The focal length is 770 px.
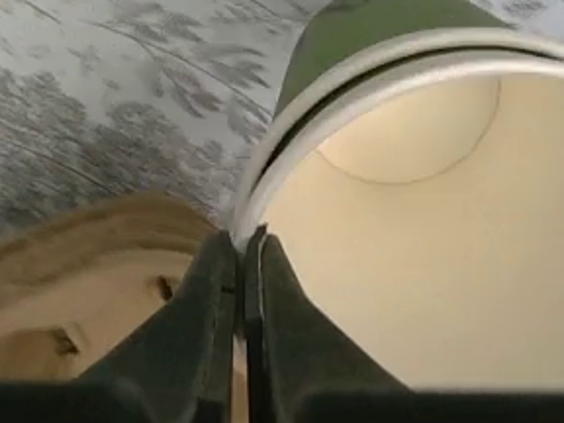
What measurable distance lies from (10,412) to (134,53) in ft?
0.878

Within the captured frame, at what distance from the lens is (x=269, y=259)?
128 millimetres

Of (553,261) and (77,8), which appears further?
(77,8)

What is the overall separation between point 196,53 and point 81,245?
3.60 inches

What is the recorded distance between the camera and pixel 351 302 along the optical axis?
191mm

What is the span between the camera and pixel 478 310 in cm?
18.8

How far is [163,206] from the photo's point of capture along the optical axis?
264 millimetres

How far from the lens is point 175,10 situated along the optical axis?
284mm

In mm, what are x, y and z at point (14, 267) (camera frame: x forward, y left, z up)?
(249, 87, -18)

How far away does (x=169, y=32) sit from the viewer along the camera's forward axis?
28.8 centimetres

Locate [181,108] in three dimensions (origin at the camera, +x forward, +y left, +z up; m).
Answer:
(0.305, 0.040, 0.041)

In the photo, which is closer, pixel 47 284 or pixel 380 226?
pixel 380 226

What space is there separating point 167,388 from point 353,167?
5.67 inches

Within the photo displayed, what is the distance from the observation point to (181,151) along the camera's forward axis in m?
0.314

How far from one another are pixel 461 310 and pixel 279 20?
0.494 feet

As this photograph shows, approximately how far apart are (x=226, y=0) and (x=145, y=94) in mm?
48

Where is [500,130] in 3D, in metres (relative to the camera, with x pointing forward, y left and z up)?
(0.196, -0.055, 0.021)

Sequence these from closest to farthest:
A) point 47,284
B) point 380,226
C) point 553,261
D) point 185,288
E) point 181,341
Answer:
point 181,341, point 185,288, point 553,261, point 380,226, point 47,284

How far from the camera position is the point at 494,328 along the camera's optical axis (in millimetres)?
183

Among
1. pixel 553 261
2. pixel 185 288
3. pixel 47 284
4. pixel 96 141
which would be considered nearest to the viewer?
pixel 185 288

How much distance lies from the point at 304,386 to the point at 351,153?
13.9cm

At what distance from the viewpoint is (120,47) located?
0.287m

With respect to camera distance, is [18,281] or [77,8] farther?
[77,8]
